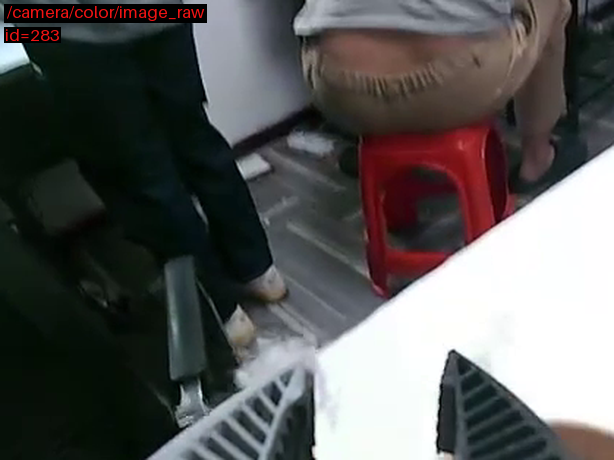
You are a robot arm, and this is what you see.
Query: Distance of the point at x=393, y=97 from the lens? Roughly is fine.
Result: Somewhere near 1.2 m.
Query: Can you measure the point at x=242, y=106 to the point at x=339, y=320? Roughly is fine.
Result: About 0.9 m apart.
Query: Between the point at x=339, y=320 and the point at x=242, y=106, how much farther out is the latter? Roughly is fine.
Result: Just about 0.6 m.
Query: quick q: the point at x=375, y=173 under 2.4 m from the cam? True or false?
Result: True
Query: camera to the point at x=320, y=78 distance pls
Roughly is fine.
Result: I'd estimate 1.2 m.
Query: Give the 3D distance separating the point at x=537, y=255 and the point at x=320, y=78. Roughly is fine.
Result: Just about 0.8 m.
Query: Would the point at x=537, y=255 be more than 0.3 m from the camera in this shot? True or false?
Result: True
